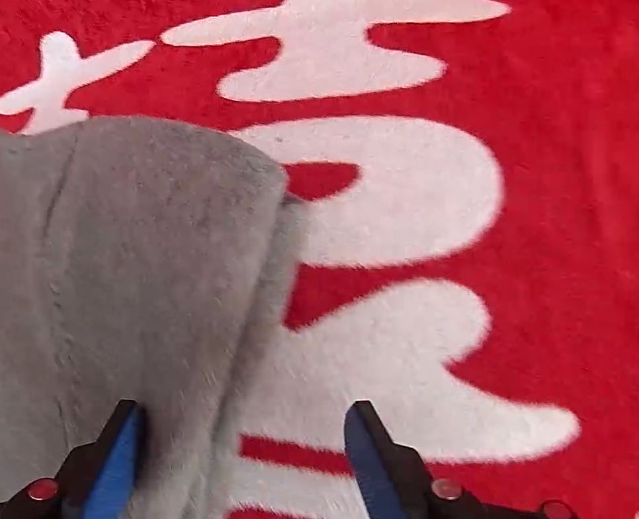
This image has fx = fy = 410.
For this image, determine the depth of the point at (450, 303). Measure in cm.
13.0 centimeters
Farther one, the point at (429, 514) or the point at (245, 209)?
the point at (245, 209)
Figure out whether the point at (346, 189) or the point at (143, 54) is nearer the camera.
the point at (346, 189)
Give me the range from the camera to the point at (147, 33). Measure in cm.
19.7 centimeters
